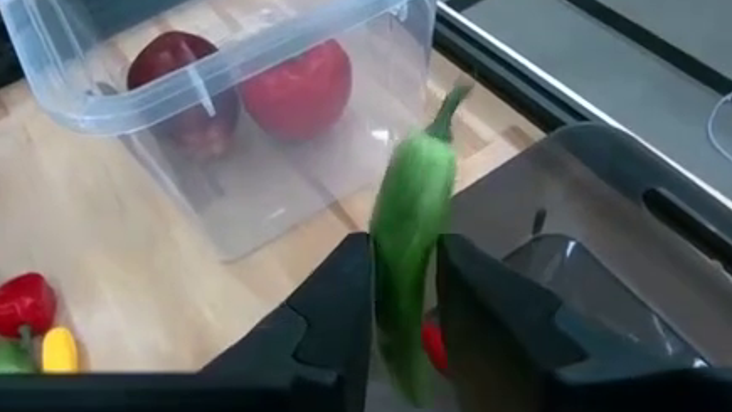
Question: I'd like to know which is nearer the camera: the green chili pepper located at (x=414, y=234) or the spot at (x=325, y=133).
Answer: Closer: the green chili pepper located at (x=414, y=234)

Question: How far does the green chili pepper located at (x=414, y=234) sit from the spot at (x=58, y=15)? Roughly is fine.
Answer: Close to 25 cm.

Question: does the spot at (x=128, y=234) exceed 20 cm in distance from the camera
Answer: yes

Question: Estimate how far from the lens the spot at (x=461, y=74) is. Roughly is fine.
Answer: Roughly 39 cm from the viewpoint.

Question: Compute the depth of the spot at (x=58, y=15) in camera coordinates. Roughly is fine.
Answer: Looks like 27 cm.

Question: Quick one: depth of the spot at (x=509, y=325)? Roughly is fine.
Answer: Approximately 7 cm.

